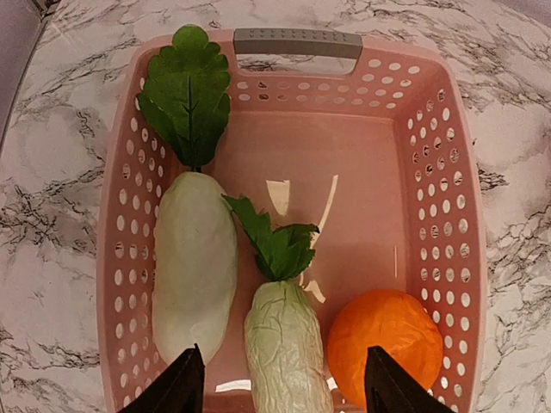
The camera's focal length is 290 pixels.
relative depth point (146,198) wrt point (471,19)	-104 millimeters
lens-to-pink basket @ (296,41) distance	155 millimeters
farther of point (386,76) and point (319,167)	Point (319,167)
